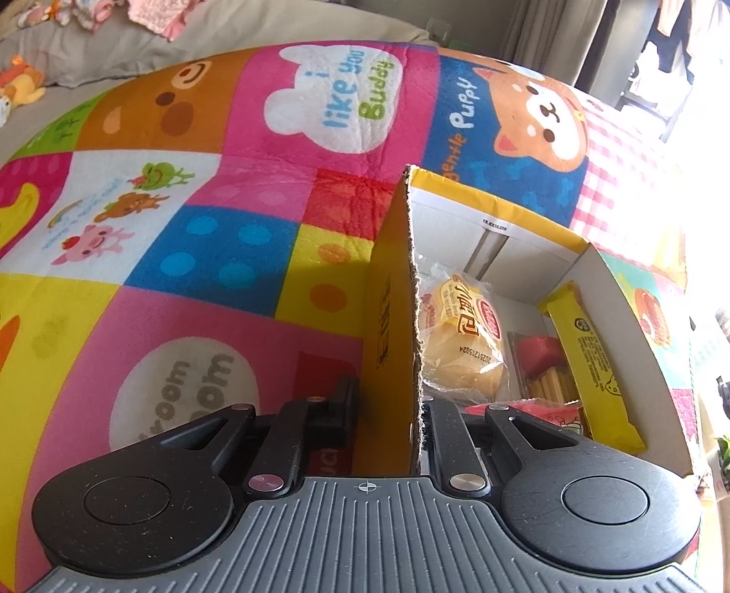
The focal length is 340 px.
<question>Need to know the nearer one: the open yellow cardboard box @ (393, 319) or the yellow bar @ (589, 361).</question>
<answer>The open yellow cardboard box</answer>
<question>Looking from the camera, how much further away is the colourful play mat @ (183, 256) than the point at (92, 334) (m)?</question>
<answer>0.057 m</answer>
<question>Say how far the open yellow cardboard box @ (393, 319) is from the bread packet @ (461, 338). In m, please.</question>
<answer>0.058 m</answer>
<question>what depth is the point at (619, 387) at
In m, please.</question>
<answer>0.158 m</answer>
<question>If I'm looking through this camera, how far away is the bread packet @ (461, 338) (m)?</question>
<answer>0.165 m</answer>
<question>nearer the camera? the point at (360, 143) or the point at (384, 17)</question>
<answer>The point at (360, 143)</answer>
